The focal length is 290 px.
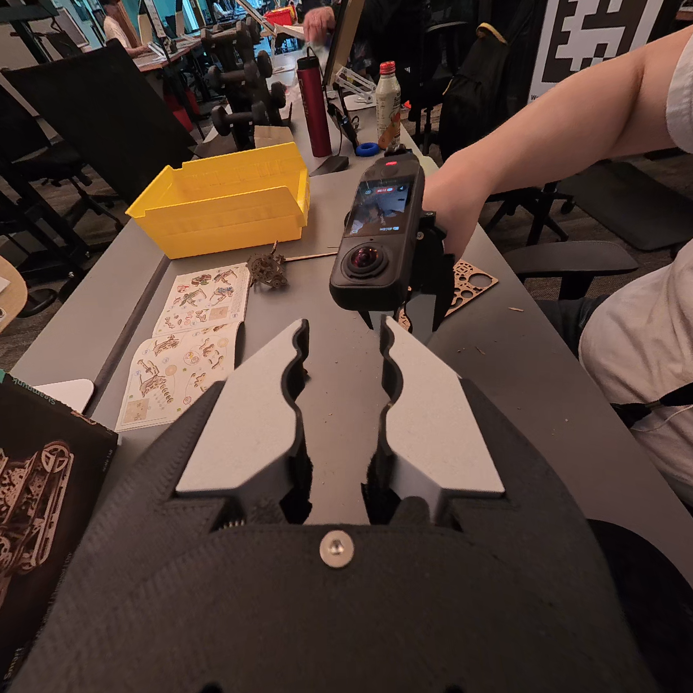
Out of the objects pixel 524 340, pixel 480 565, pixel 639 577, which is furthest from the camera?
pixel 524 340

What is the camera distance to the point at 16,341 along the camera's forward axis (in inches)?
64.77

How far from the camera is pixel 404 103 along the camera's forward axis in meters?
1.648

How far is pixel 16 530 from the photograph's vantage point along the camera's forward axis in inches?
8.76

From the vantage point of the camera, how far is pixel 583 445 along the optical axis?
0.864 ft

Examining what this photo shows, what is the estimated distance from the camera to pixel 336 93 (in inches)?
52.22

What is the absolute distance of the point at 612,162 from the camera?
6.139 ft

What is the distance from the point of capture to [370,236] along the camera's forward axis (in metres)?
0.174

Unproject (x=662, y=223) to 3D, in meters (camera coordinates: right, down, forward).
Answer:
(1.601, -0.621, 1.473)

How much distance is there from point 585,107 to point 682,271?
8.03 inches

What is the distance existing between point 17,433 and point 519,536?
347mm

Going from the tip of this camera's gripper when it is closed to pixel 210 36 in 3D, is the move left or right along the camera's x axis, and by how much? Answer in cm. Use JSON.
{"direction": "left", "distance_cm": 40.0}

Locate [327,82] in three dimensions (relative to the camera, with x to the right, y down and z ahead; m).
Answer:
(-0.065, -0.931, 1.023)

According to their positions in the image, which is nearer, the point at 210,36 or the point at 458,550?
the point at 458,550

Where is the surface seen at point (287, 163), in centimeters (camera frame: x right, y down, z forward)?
(-12.6, -38.9, 61.9)

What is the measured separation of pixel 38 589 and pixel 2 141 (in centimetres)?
294.0

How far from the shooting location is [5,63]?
3821 millimetres

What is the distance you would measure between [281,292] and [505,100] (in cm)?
115.9

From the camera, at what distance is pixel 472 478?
65 millimetres

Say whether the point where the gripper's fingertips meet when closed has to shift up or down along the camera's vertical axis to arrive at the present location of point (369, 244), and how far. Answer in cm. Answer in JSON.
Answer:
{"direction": "up", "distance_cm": 4.5}

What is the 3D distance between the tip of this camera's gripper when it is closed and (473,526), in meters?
0.111

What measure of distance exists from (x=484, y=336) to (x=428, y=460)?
12.80 inches

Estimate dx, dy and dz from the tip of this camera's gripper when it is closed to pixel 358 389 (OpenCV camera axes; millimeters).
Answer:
(14, 63, 180)

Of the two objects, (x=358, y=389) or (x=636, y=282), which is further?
(x=636, y=282)

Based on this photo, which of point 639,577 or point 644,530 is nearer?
point 639,577

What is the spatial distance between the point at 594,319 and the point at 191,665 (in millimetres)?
543

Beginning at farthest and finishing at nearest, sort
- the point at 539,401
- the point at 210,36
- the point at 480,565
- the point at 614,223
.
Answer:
the point at 614,223 > the point at 210,36 > the point at 539,401 > the point at 480,565
